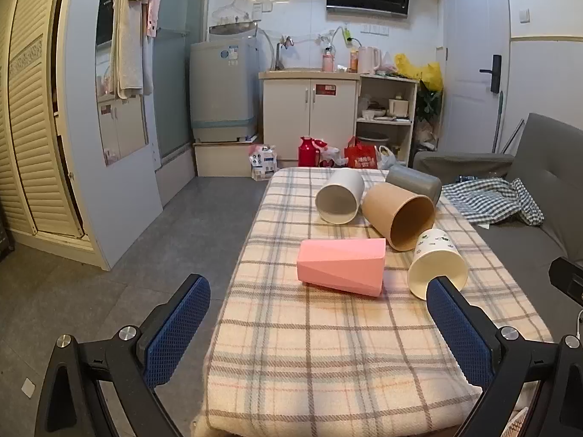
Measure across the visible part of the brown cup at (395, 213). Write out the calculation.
Actual size ≈ 7.2 cm
Edges: (378, 231), (415, 194)
Apparent size = √((415 − 378)² + (231 − 194)²) = 52 px
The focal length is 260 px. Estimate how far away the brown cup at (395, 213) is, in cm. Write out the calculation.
Depth = focal length × actual size ÷ apparent size = 260 × 7.2 ÷ 52 = 36.0 cm
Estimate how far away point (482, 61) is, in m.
1.329
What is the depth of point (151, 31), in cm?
93.9
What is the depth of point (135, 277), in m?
0.907
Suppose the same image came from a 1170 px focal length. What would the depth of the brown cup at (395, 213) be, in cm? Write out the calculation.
Depth = focal length × actual size ÷ apparent size = 1170 × 7.2 ÷ 52 = 162.0 cm
